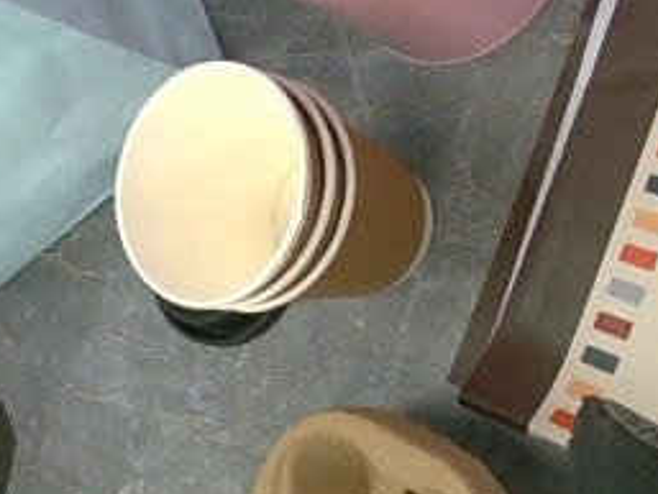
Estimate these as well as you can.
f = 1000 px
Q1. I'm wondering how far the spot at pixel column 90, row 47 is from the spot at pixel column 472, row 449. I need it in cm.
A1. 23.4

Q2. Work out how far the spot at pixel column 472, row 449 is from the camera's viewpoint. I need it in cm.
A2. 41.5

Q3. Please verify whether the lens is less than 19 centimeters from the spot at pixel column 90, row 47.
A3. No.

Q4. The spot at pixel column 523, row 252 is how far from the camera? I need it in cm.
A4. 41.4

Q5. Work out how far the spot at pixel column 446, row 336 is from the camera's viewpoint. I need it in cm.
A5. 42.9

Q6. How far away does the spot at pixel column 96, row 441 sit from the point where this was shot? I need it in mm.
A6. 531

